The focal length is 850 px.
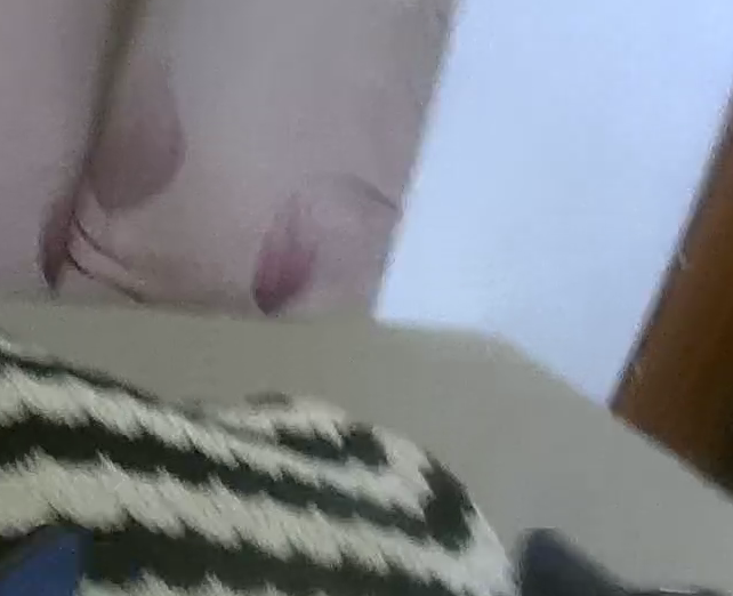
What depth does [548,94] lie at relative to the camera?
65.8cm

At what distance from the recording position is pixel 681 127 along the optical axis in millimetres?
786

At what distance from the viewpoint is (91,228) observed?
0.46 metres

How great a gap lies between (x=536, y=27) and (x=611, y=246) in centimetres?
26.3

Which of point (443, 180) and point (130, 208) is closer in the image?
point (130, 208)

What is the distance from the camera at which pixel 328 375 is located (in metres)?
0.51

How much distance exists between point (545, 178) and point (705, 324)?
419mm

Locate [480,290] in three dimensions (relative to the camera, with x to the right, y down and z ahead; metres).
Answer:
(0.096, -0.007, 0.716)

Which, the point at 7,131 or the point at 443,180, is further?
the point at 443,180

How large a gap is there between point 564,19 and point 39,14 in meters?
0.40

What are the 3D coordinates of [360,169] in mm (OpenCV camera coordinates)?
(-4, -87, 572)

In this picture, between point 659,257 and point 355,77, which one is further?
point 659,257

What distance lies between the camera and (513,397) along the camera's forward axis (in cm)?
58.8

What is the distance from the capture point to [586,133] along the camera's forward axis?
27.77 inches

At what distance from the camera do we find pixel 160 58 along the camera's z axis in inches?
16.40

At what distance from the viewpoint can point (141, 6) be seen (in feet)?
1.39

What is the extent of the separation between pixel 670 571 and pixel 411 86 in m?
0.35

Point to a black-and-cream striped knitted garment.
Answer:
(177, 525)
